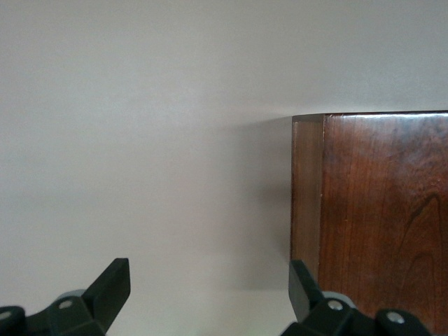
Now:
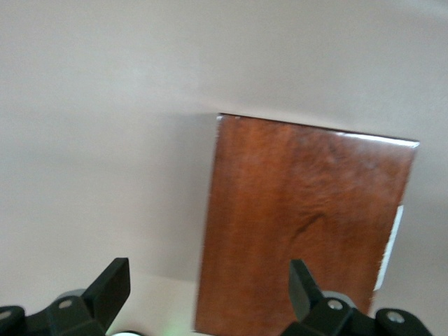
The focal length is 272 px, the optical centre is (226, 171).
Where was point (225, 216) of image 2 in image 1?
[339, 213]
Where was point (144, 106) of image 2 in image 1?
[204, 123]
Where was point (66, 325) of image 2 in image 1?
on the gripper
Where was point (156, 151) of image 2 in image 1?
[221, 165]
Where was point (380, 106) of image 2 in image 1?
[436, 85]
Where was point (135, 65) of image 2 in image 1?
[190, 84]
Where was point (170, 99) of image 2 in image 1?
[229, 111]
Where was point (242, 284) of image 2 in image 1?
[362, 278]
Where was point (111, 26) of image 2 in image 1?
[162, 50]
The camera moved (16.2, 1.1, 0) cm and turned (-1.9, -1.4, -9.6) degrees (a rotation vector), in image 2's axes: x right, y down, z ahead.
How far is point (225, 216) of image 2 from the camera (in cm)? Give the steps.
Same point in image 1: (339, 213)
Lens distortion: small
With the camera's turn undone = (339, 213) rotated by (1.9, 1.4, 9.6) degrees = (338, 223)
Disparity in x = 338 - 225 = 113 px
Pixels from centre = 338 - 226 = 112 px
Depth = (focal length · move right - pixels from centre · move ahead) / disparity = (272 · 16.2 - 112 · 0) / 113 = (4406.4 - 0) / 113 = 4406.4 / 113 = 39.0 cm
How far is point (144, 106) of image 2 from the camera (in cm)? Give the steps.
Same point in image 1: (204, 123)
Lens distortion: small
With the camera's turn undone = (204, 123) rotated by (1.9, 1.4, 9.6) degrees = (220, 111)
Disparity in x = 220 - 144 = 76 px
Pixels from centre = 220 - 226 = -6 px
Depth = (focal length · move right - pixels from centre · move ahead) / disparity = (272 · 16.2 - (-6) · 0) / 76 = (4406.4 - 0) / 76 = 4406.4 / 76 = 58.0 cm
